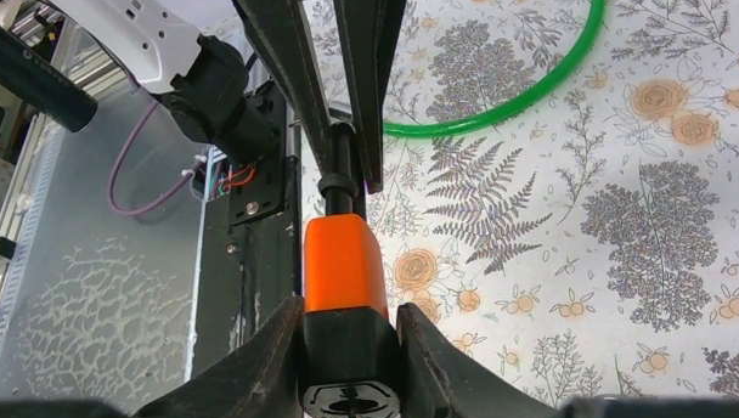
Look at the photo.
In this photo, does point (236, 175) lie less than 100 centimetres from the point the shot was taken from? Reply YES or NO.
YES.
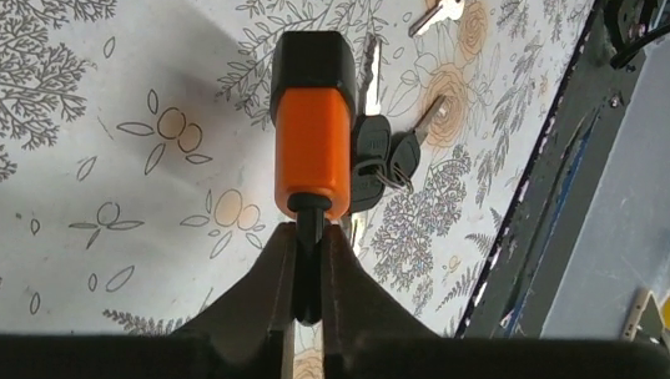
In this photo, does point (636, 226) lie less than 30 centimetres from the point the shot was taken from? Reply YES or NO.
NO.
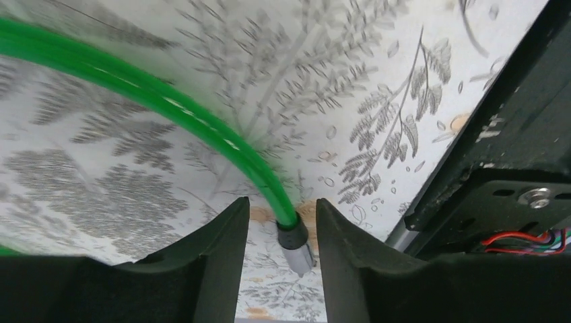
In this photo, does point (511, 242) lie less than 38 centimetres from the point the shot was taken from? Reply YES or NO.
YES.
